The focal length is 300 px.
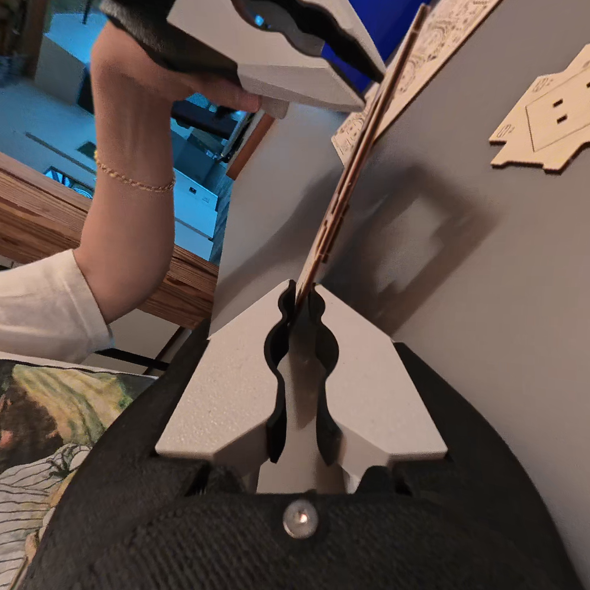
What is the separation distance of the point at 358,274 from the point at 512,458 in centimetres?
14.1

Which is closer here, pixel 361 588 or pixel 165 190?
pixel 361 588

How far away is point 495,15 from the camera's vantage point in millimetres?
201

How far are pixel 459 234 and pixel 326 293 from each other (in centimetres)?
7.6

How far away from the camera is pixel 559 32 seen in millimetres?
153

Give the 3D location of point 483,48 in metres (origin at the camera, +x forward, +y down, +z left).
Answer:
(0.195, -0.154, -0.119)

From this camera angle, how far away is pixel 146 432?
2.61 inches

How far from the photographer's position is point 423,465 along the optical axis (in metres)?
0.06

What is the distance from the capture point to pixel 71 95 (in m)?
4.41

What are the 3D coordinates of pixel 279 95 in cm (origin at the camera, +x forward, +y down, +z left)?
(15.9, -10.1, 0.8)

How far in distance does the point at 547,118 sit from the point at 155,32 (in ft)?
0.61

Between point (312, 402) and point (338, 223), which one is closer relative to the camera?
point (338, 223)

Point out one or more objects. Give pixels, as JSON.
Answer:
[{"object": "thin gold bracelet", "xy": [133, 182]}]

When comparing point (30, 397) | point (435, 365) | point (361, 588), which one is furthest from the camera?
point (30, 397)

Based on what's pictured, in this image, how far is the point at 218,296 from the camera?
0.43m

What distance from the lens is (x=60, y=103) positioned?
4294 millimetres

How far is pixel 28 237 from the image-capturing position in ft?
2.44

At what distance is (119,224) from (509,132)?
336mm
